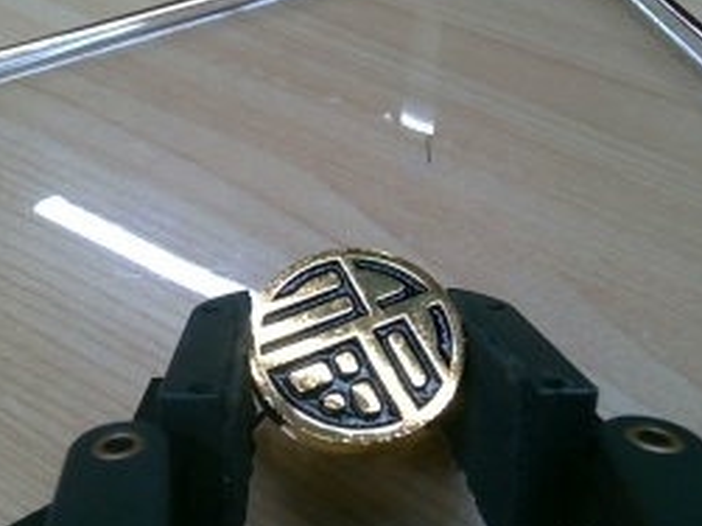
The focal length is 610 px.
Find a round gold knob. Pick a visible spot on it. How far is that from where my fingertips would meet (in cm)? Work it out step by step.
Where the fingertips would meet: at (343, 331), depth ≈ 11.2 cm
Round gold knob: at (356, 320), depth ≈ 8.9 cm
Ahead = object depth - fingertip depth = 8.9 - 11.2 = -2.3 cm
Right of the fingertips ≈ 0.0 cm
Down from the fingertips ≈ -0.3 cm
Distance = sqrt(ahead^2 + right^2 + down^2) = sqrt((-2.3)^2 + 0.0^2 + (-0.3)^2) = 2.3 cm
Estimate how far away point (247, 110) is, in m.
0.155
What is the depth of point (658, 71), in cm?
16.0
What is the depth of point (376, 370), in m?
0.085
